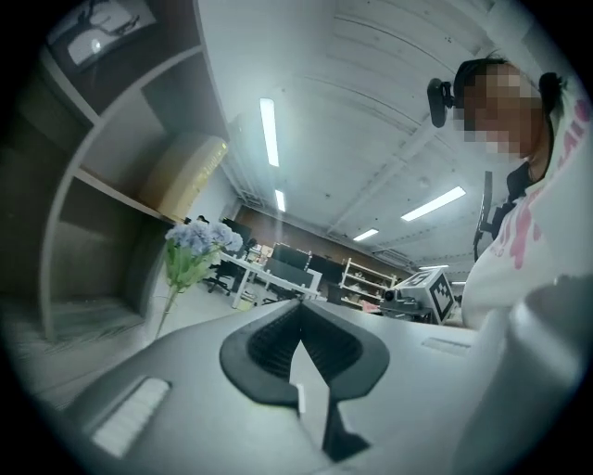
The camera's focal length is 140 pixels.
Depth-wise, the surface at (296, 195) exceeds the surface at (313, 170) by 1.15 meters.
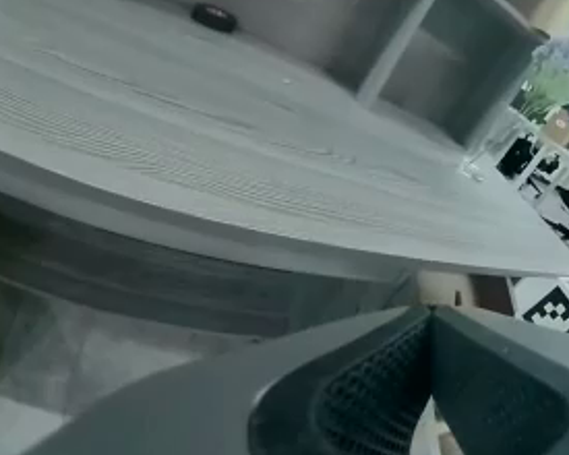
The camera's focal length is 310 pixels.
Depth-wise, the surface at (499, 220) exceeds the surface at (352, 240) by 0.12 meters.
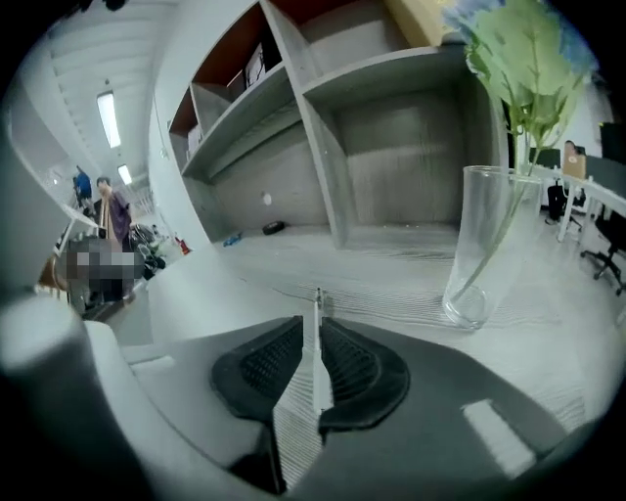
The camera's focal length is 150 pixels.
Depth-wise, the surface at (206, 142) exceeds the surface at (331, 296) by 0.13 meters.
